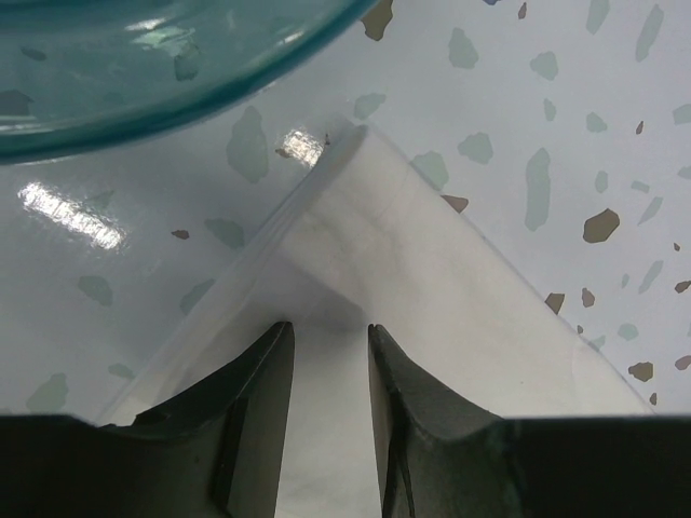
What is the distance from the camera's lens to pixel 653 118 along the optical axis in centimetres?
17.1

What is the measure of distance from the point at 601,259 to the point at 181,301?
17.5 cm

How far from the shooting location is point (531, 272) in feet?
0.581

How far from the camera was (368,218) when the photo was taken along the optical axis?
0.480ft

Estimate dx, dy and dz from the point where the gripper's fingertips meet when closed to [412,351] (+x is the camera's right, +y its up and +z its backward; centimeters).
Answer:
(3.2, -1.1, -2.0)

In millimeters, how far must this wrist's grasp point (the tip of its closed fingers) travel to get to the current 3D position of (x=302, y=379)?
24

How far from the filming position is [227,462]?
0.219ft

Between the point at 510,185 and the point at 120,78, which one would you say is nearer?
the point at 120,78

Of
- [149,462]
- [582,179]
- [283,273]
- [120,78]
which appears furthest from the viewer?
[582,179]

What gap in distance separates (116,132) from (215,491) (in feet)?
0.343

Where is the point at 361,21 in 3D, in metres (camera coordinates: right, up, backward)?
(0.003, 0.075, -0.130)

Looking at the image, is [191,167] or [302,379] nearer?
[191,167]

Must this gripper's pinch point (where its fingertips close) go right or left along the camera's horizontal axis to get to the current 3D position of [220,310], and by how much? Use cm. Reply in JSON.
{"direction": "left", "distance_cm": 3.7}

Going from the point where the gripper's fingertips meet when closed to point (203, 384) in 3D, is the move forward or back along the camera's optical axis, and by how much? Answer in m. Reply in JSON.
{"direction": "back", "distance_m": 0.059}

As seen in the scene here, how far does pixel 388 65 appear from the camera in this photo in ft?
0.448

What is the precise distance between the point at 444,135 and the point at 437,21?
0.036 m

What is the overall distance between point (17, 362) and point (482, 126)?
174 millimetres

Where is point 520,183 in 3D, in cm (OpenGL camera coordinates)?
(6.5, 3.1, -16.3)

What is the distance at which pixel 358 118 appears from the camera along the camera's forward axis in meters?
0.139

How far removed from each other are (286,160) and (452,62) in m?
0.066

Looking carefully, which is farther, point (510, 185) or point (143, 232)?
point (510, 185)

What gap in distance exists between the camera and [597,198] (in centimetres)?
17.5

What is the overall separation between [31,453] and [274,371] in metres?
0.077

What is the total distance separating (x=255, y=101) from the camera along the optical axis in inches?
5.07

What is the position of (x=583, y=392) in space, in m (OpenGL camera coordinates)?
(0.114, -0.064, -0.206)

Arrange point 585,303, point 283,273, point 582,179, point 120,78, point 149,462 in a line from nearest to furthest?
1. point 149,462
2. point 120,78
3. point 283,273
4. point 582,179
5. point 585,303

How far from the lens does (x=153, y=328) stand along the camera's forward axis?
0.461 ft
